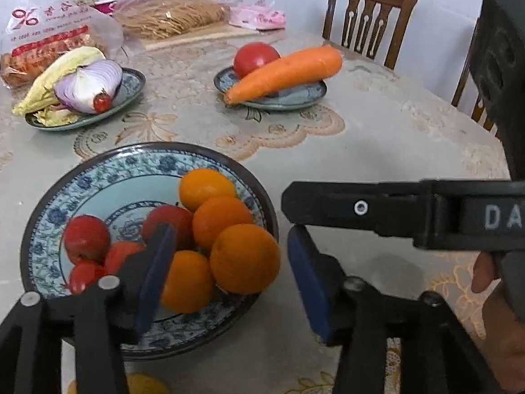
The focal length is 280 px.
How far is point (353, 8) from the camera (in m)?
0.974
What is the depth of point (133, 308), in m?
0.067
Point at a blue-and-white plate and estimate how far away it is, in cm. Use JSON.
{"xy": [133, 81], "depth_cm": 36.8}
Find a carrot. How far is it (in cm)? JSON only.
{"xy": [304, 66], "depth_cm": 31.1}
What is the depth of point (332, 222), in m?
0.103
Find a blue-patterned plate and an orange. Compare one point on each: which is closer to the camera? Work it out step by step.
Blue-patterned plate: at (118, 187), depth ≈ 21.1 cm
Orange: at (244, 254), depth ≈ 12.0 cm
Comparison: 12.0 < 21.1
Answer: orange
